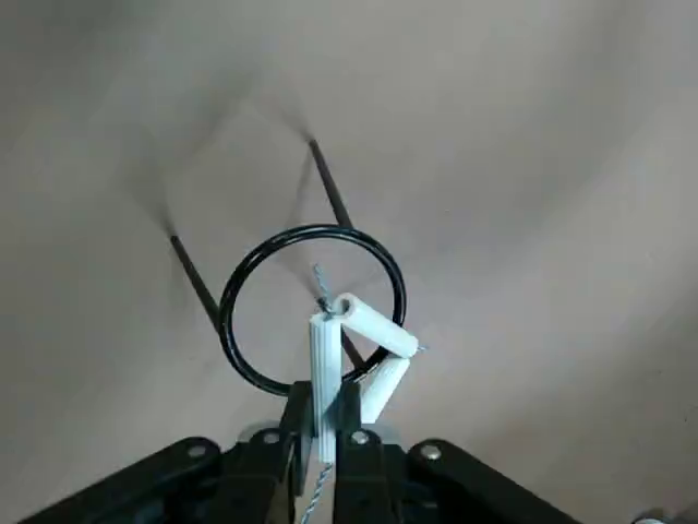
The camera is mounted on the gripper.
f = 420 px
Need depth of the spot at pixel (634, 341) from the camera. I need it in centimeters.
46 cm

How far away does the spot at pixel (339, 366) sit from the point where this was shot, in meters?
0.14 m

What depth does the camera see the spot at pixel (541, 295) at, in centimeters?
39 cm

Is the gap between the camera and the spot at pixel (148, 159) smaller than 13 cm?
Nope

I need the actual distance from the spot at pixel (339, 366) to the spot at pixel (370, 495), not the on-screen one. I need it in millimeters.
64 mm

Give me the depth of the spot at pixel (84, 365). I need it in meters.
0.28 m

